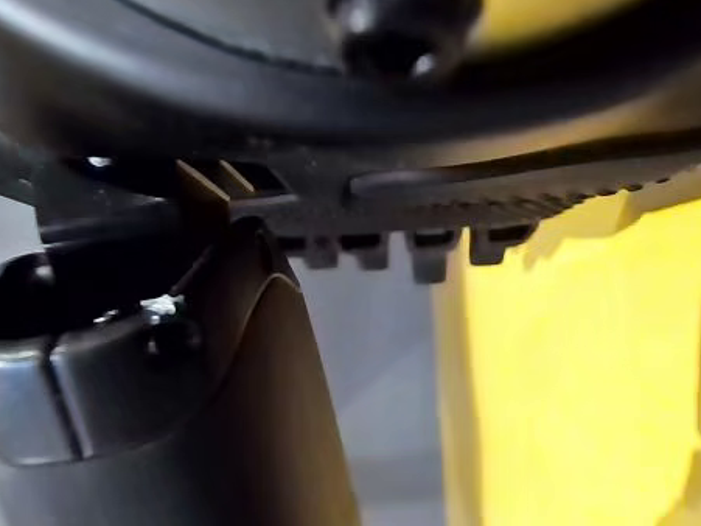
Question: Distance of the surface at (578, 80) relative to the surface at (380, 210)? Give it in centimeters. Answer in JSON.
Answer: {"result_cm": 3.2}

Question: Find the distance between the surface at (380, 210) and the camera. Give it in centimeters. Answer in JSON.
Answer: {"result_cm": 7.5}

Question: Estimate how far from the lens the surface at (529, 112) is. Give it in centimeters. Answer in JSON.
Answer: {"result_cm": 6.4}

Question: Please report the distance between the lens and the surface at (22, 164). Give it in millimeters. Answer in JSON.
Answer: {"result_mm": 72}

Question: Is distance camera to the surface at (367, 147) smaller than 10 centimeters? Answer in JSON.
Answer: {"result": true}

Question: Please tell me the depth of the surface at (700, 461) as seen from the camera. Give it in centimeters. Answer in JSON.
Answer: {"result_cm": 7.7}

